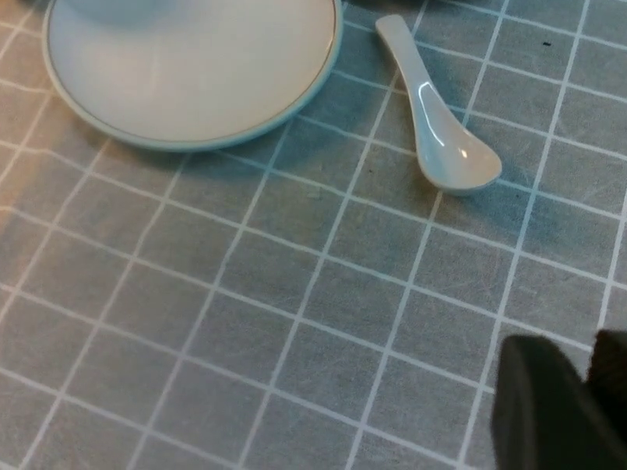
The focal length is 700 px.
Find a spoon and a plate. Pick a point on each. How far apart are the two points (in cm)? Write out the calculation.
Spoon: pixel (459, 161), depth ≈ 39.6 cm
Plate: pixel (193, 23), depth ≈ 44.9 cm
Difference in the image plane ≈ 18.2 cm
Depth difference = 44.9 − 39.6 = 5.3 cm
Distance = √(difference in the image plane² + depth difference²) = √(18.2² + 5.3²) = 19.0 cm
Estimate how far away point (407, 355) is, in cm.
35.9
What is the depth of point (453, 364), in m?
0.356
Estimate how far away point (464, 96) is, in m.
0.429
